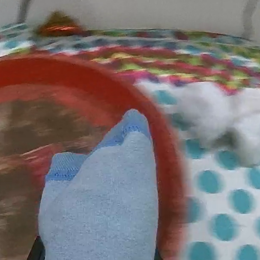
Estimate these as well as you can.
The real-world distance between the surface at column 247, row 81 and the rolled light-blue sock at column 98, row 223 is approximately 12.8 inches.
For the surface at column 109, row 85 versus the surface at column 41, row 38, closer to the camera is the surface at column 109, row 85.
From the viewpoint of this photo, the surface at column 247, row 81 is 13.4 inches away.
